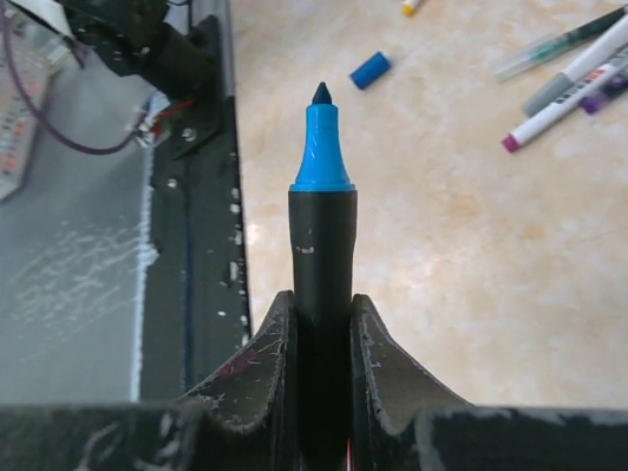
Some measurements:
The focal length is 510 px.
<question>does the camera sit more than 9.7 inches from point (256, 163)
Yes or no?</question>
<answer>Yes.</answer>
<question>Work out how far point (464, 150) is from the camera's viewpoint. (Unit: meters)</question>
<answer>Roughly 0.329 meters.</answer>
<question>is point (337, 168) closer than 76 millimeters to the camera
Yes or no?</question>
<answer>No.</answer>
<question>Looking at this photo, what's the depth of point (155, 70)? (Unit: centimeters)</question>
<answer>Roughly 52.1 centimeters.</answer>
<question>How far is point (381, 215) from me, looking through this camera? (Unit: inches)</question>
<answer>Roughly 13.8 inches.</answer>
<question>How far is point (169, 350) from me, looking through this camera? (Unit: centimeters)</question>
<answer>Roughly 42.3 centimeters.</answer>
